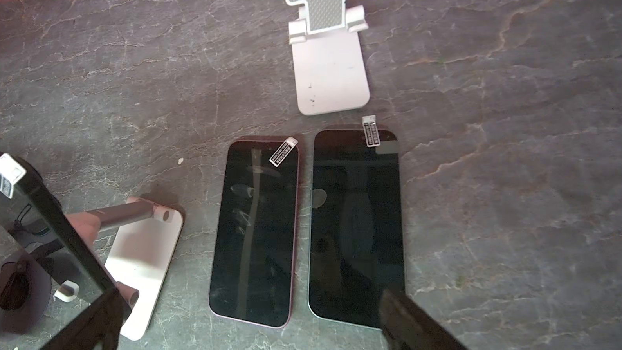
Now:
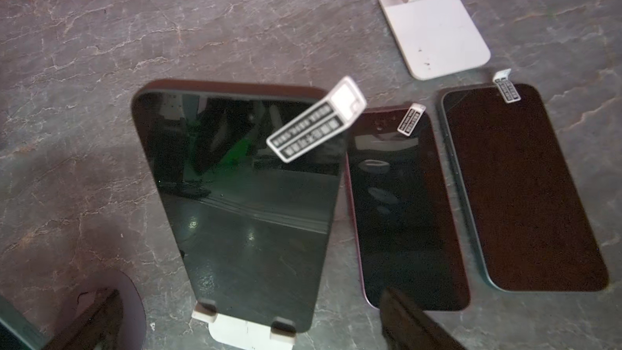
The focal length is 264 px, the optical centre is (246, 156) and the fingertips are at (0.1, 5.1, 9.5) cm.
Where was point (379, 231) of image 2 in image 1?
[232, 248]
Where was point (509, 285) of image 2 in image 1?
[326, 313]
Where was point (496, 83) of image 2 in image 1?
[364, 127]
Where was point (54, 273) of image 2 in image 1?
out of view
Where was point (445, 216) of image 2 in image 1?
[288, 243]
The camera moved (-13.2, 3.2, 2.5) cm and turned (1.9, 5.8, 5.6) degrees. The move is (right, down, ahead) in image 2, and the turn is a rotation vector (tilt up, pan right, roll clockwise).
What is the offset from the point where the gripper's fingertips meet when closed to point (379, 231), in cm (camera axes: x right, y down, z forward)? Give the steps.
Match in image 1: (232, 248)
Lens distortion: small
Without the rotation = (232, 248) rotated by (-1.9, -5.8, -5.6) degrees = (214, 261)
Disparity in x = 214 - 379 = -165 px
Pixels from centre = 214 - 246 = -32 px
Depth = (focal length · move right - pixels from centre · move ahead) / disparity = (264 · (-13.2) - (-32) · 2.5) / (-165) = (-3484.8 - (-80)) / (-165) = -3404.8 / (-165) = 20.6 cm
Right of the camera ≈ 10.3 cm
Down from the camera ≈ 5.5 cm
Offset = (right, down, depth) - fingertips = (10.3, 5.5, 20.6) - (0.1, 5.1, 9.5) = (10.2, 0.4, 11.1) cm
Between the fingers? no
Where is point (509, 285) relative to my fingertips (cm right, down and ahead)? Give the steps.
Match in image 1: (326, 313)
Lens distortion: small
Without the rotation = (326, 313) rotated by (-1.9, -5.8, -5.6) degrees = (314, 313)
Disparity in x = 314 - 509 = -195 px
Pixels from centre = 314 - 246 = 68 px
Depth = (focal length · move right - pixels from centre · move ahead) / disparity = (264 · (-13.2) - 68 · 2.5) / (-195) = (-3484.8 - 170) / (-195) = -3654.8 / (-195) = 18.7 cm
Right of the camera ≈ 18.6 cm
Down from the camera ≈ 8.6 cm
Offset = (right, down, depth) - fingertips = (18.6, 8.6, 18.7) - (0.1, 5.1, 9.5) = (18.5, 3.5, 9.2) cm
Between the fingers? no
